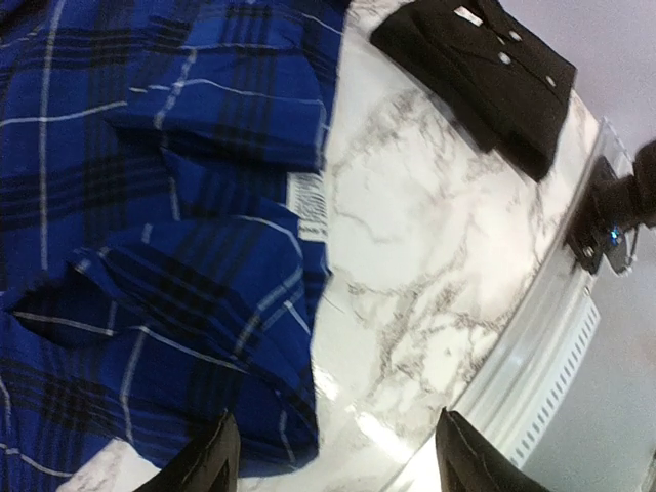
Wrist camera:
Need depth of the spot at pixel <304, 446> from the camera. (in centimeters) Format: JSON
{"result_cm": 19.7}

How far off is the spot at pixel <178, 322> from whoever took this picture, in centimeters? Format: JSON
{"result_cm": 16.2}

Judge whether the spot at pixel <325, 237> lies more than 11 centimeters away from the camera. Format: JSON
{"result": true}

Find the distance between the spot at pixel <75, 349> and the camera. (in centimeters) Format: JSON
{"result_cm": 17.5}

